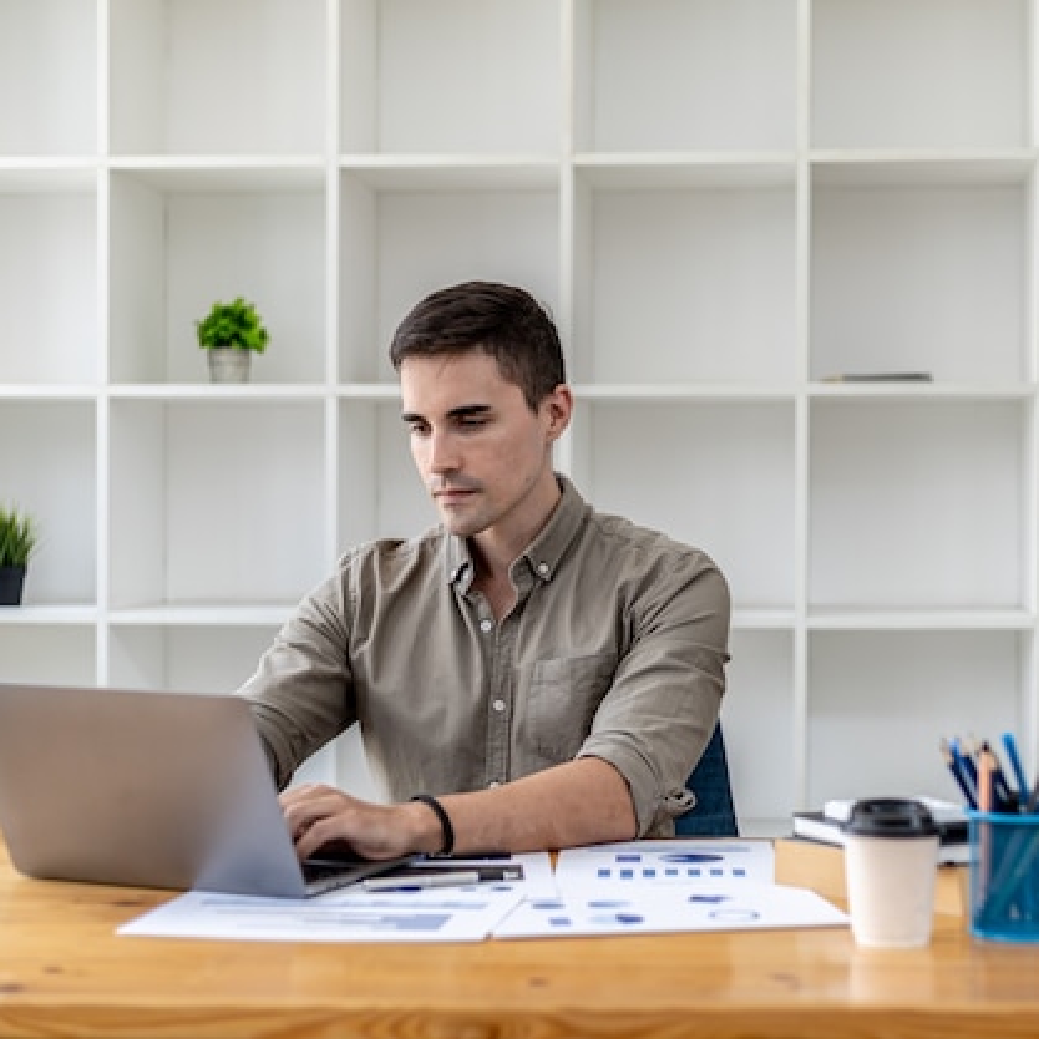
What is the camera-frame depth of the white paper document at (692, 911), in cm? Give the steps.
Opposite edges: (499, 922), (840, 909)
True size parallel to the image plane: about 31.1 cm
Size in the image = sqrt((840 - 499)^2 + (922 - 909)^2) = 341 px
Focal length: about 1780 px
Distance = focal length * true size / size in the image = 1780 * 31.1 / 341 = 162.3 cm
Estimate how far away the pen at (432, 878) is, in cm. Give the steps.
Opposite edges: (362, 884), (521, 870)
True size parallel to the image plane: about 15.9 cm
Size in the image = sqrt((521 - 362)^2 + (884 - 870)^2) = 160 px
Distance = focal length * true size / size in the image = 1780 * 15.9 / 160 = 176.9 cm
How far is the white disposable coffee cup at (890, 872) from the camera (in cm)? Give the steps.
Opposite edges: (890, 797), (890, 948)
True size parallel to the image plane: about 12.9 cm
Size in the image = 948 - 797 = 151 px
Distance = focal length * true size / size in the image = 1780 * 12.9 / 151 = 152.1 cm
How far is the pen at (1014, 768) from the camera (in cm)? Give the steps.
Opposite edges: (1005, 732), (1026, 807)
True size parallel to the image plane: about 6.8 cm
Size in the image = sqrt((1026 - 1005)^2 + (807 - 732)^2) = 78 px
Distance = focal length * true size / size in the image = 1780 * 6.8 / 78 = 155.2 cm
